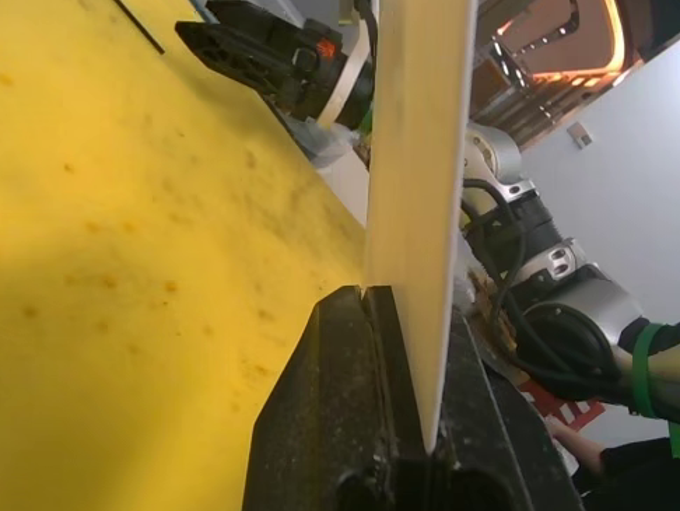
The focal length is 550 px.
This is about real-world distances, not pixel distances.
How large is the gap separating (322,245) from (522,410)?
0.31m

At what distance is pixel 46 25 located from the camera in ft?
0.87

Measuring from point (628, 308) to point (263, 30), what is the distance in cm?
29.3

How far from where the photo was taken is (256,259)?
297 millimetres

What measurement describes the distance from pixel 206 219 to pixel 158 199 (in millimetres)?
30

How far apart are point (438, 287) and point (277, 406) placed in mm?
24

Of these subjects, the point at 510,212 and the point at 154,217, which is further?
the point at 510,212

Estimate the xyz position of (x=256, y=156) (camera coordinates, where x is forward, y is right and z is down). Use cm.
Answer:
(37.8, -5.7, -6.7)

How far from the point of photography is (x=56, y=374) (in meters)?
0.16

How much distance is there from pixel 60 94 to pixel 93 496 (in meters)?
0.17

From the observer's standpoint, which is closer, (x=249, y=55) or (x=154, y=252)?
(x=154, y=252)

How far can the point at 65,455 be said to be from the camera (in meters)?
0.15

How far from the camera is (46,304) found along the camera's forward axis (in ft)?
0.57

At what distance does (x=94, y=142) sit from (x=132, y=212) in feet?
0.12

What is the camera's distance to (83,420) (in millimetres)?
159

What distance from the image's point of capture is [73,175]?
0.715ft

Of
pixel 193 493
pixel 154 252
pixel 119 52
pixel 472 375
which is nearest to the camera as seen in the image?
pixel 472 375

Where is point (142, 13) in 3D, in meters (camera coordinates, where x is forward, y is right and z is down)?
(0.364, -0.131, -0.160)

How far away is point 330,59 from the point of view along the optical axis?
13.86 inches

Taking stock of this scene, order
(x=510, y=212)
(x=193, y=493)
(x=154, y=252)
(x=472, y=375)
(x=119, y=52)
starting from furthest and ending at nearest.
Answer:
(x=510, y=212)
(x=119, y=52)
(x=154, y=252)
(x=193, y=493)
(x=472, y=375)

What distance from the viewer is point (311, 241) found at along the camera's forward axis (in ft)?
1.20

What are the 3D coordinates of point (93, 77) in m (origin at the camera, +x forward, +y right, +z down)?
(0.272, -0.122, -0.088)

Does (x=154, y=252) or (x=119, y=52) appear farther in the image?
(x=119, y=52)
